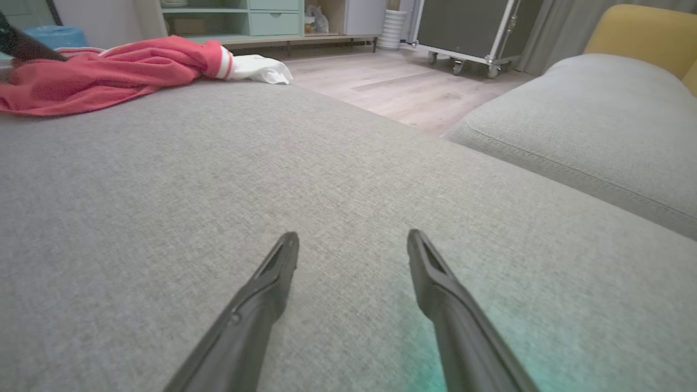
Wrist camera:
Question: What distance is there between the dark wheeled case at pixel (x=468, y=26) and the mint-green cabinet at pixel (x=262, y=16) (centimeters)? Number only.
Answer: 154

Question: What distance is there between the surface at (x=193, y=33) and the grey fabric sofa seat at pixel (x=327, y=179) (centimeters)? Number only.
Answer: 222

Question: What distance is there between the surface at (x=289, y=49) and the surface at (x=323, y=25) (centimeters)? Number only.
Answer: 38

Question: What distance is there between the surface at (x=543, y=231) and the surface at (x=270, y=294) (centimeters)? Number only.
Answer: 15

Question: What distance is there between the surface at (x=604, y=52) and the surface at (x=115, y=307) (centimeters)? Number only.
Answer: 281

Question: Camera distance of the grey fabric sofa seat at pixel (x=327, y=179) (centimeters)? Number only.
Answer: 17

